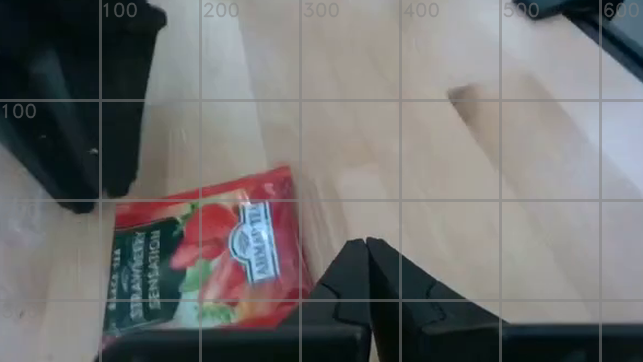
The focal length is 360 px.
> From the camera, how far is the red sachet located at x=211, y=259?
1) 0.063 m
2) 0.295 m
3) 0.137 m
3
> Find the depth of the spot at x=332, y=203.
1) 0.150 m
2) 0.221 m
1
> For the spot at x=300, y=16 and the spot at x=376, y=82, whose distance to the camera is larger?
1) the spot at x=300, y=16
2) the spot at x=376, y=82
1
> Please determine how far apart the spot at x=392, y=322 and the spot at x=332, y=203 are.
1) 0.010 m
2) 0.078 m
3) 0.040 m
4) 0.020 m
2
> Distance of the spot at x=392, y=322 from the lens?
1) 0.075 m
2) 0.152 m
1
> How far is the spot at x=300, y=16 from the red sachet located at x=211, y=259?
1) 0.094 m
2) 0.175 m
2
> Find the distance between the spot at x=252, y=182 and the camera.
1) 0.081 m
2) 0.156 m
2
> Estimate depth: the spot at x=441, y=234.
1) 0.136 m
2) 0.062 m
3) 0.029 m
1
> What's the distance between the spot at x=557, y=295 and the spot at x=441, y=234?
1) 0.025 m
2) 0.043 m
2
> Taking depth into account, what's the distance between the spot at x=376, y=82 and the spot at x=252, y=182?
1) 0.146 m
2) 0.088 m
2
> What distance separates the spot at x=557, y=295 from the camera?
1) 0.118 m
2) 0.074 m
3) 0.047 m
1
